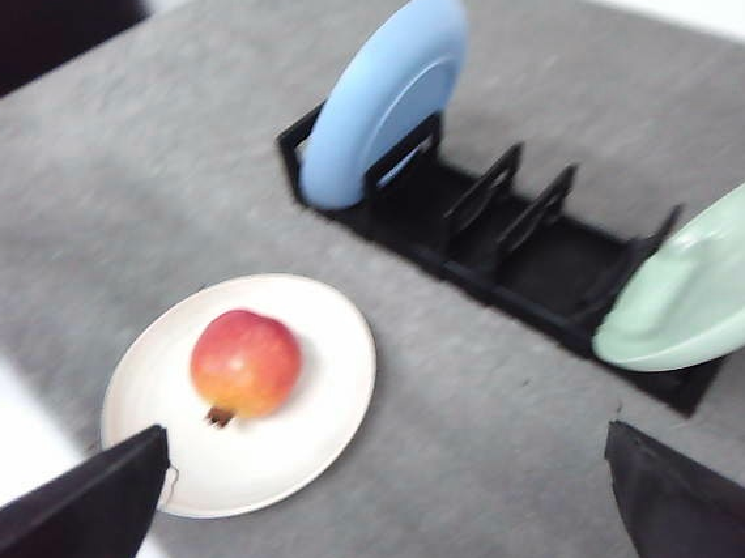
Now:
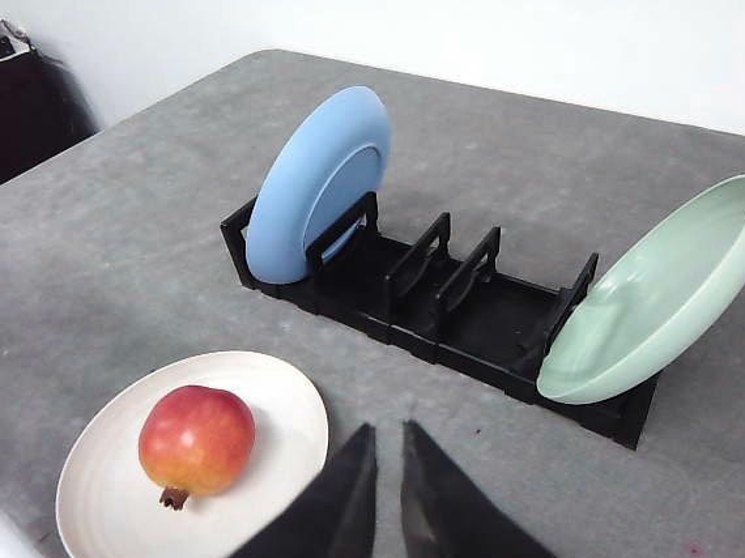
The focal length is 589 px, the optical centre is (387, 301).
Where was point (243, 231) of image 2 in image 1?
[300, 148]
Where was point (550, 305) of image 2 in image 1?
[619, 255]
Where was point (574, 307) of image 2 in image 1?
[645, 261]
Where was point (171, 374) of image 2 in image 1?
[222, 293]
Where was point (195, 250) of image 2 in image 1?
[247, 160]
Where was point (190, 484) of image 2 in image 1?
[236, 405]
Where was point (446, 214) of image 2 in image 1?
[517, 147]
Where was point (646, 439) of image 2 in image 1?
[703, 409]
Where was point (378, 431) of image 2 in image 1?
[423, 372]
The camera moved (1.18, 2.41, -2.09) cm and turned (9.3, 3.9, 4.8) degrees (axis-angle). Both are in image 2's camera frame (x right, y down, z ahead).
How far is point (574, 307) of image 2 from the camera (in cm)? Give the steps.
Same point in image 1: (645, 261)
Lens distortion: small
With the camera's turn undone = (645, 261) rotated by (-9.3, -3.9, -4.8) degrees = (598, 337)
Parallax in y = 337 - 307 = 30 px
Pixels from centre = 337 - 301 = 36 px
Depth = (focal length * move down - pixels from centre * move ahead) / parallax = (589 * 2.41 - 36 * (-2.09)) / 30 = (1419.49 - (-75.24)) / 30 = 1494.73 / 30 = 49.8 cm
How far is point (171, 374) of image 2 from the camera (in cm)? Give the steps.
Same point in image 1: (222, 293)
Lens distortion: small
With the camera's turn undone = (222, 293) rotated by (-9.3, -3.9, -4.8) degrees = (179, 406)
Parallax in y = 406 - 374 = 32 px
Pixels from centre = 406 - 301 = 105 px
Depth = (focal length * move down - pixels from centre * move ahead) / parallax = (589 * 2.41 - 105 * (-2.09)) / 32 = (1419.49 - (-219.45)) / 32 = 1638.94 / 32 = 51.2 cm
